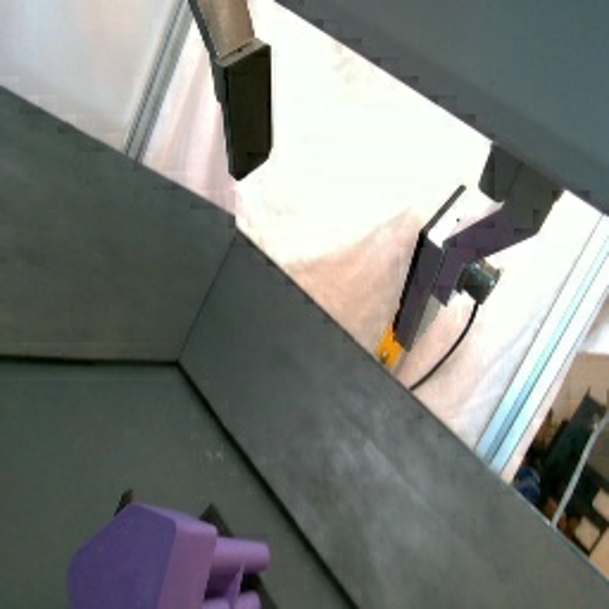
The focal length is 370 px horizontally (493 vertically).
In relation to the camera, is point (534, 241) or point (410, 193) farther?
point (410, 193)

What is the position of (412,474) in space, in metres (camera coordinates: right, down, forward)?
(0.137, 0.150, 0.442)

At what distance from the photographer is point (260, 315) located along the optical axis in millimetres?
566

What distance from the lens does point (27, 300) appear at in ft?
1.211

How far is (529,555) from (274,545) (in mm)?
274

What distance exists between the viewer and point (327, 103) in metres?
0.721

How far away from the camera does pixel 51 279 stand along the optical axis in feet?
1.282

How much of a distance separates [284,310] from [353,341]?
11.0 cm

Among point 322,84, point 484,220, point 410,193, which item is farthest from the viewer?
point 322,84

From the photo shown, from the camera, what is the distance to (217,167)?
835mm

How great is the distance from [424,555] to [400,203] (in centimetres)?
39.6

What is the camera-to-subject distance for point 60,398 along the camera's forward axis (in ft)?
1.186

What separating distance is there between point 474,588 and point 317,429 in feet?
0.683

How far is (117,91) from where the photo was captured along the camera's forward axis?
3.069 ft

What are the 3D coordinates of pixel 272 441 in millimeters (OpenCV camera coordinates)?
(-31, 125, 462)

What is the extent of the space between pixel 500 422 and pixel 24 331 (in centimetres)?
56.9

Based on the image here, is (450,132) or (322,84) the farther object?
(322,84)

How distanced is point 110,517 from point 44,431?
0.285 feet

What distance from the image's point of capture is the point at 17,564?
0.781ft

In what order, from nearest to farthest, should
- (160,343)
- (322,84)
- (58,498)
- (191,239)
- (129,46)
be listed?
(58,498) → (160,343) → (191,239) → (322,84) → (129,46)

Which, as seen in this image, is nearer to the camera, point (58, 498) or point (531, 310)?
point (58, 498)

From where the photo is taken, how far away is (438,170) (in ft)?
1.947

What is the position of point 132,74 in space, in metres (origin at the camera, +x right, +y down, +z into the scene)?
(-0.423, -0.446, 0.945)
